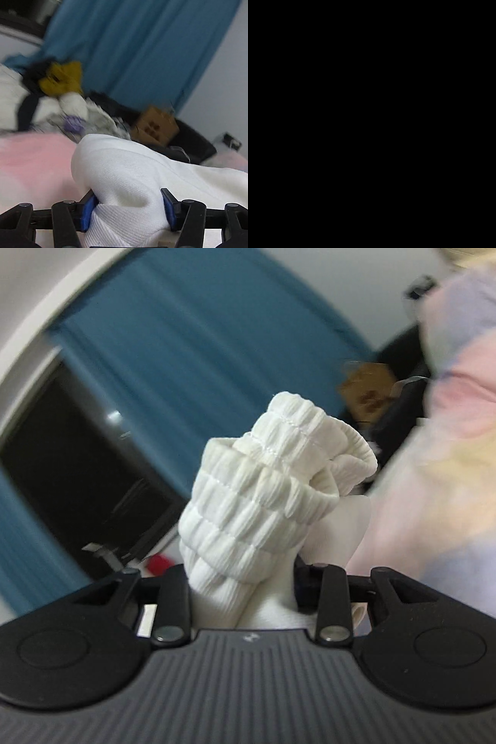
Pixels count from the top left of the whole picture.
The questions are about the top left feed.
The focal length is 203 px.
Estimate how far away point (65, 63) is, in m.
1.082
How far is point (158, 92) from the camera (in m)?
1.678
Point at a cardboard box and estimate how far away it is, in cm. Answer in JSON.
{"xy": [154, 126], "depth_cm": 152.8}
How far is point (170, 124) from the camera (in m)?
1.501
